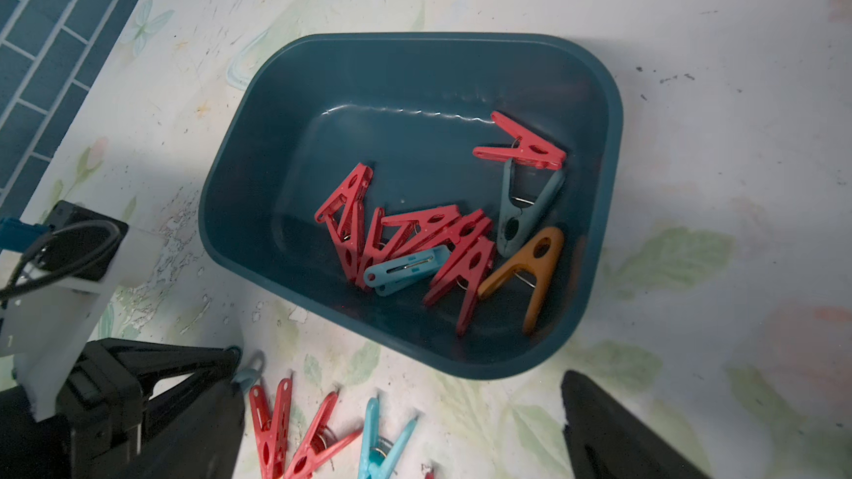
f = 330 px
[request] Along the horizontal axis, is the gripper to the left of the red clothespin at pixel [537, 153]?
[reply] Yep.
[request] Hey, is the pale teal clothespin at pixel [376, 462] more than 8.6 cm away from the gripper's fingertips if you measure in a straight line?
[reply] Yep.
[request] Which direction, right or left, would a robot push the red clothespin at pixel [537, 153] to get it to the red clip at pixel [268, 425]?
[reply] left
[request] Where the orange clothespin at pixel [537, 258] currently is, that's where the pale teal clothespin at pixel [376, 462] should go; what's the move in the camera's left/right, up/down and forward/back directions? In cm, please.
[reply] right 9.5, up 11.2, forward 0.1
